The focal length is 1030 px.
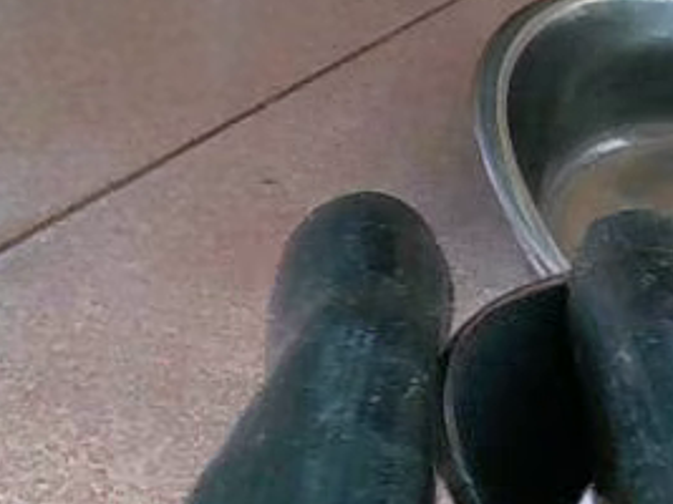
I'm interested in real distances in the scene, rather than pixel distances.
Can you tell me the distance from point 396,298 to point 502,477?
0.017m

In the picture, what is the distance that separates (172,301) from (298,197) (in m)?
0.035

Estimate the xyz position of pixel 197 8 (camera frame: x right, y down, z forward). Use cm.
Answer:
(-3.1, -5.5, 23.1)

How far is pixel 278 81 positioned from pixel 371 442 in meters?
0.158

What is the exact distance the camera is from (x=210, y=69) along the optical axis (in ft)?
0.702

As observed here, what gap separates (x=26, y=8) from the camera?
0.218m

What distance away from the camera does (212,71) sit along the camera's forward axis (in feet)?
0.700

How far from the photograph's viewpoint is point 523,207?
164 millimetres

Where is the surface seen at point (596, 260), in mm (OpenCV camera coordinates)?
(23, 1, 90)

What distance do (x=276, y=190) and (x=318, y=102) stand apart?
0.032 metres

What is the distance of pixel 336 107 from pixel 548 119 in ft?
0.145

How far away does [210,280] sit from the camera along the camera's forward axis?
0.169m

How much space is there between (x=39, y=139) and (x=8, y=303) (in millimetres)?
41

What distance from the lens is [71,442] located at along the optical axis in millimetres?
142

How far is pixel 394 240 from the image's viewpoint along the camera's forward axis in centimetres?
9.1

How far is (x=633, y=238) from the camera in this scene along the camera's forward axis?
0.294 feet

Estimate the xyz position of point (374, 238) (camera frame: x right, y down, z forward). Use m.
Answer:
(0.004, -0.001, 0.091)

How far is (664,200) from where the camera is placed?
20.3cm
